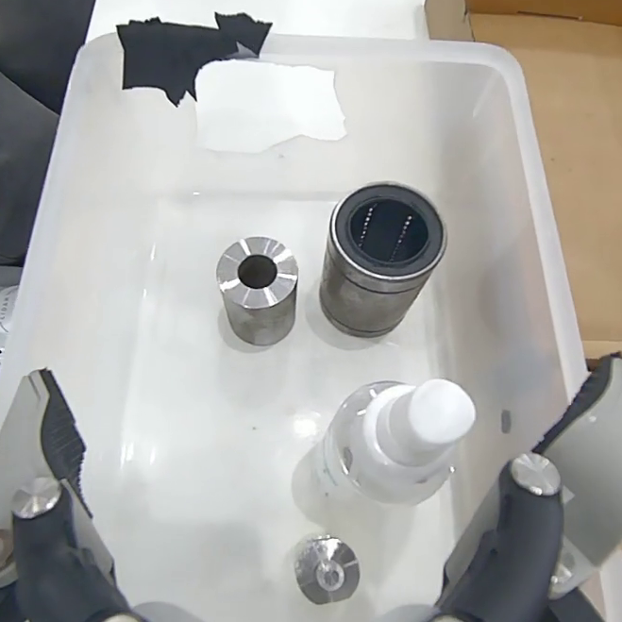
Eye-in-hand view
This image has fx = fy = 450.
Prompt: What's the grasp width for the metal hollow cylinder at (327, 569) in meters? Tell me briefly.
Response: roughly 0.025 metres

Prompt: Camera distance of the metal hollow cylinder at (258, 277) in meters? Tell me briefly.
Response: About 0.219 metres.

